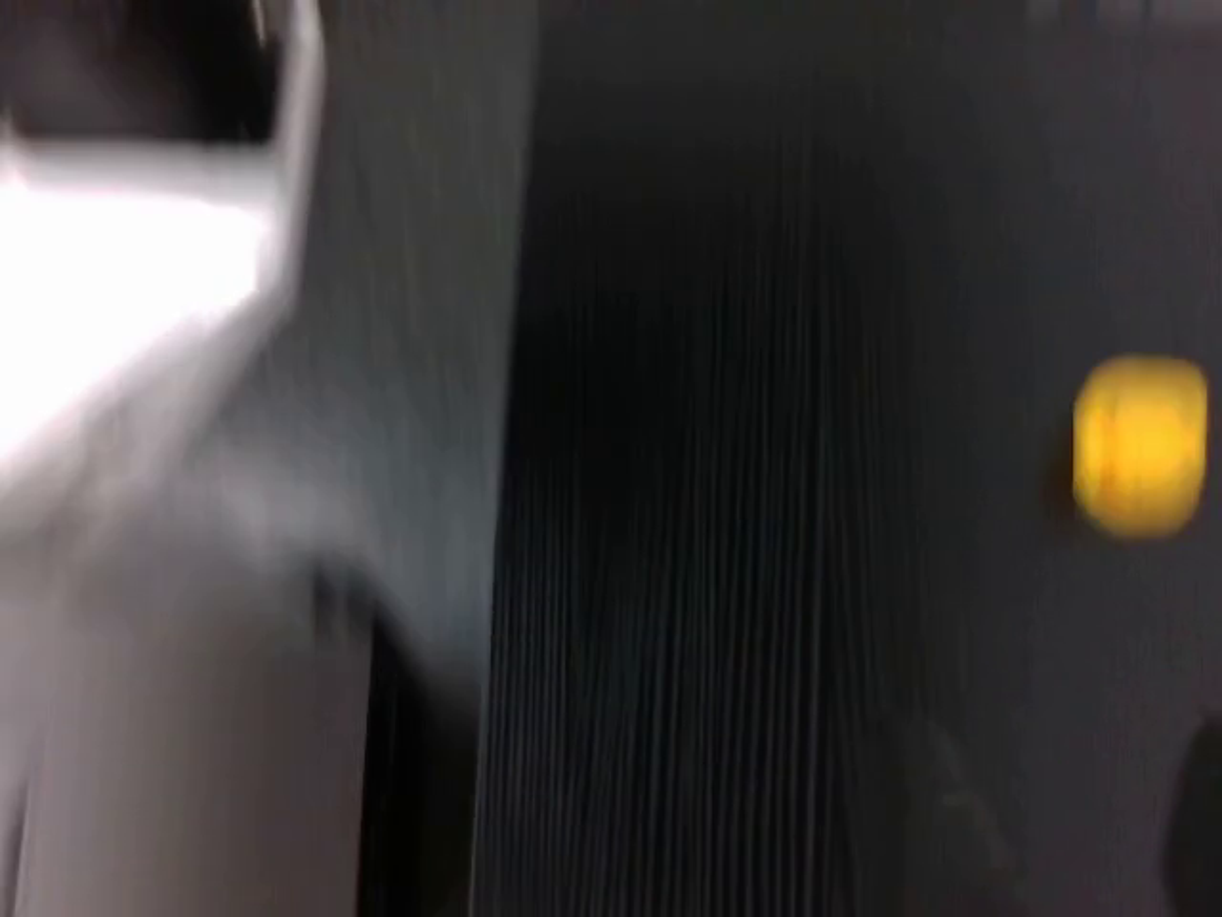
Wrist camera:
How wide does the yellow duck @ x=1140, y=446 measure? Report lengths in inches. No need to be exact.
2 inches

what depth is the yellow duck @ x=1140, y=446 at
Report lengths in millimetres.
465 millimetres

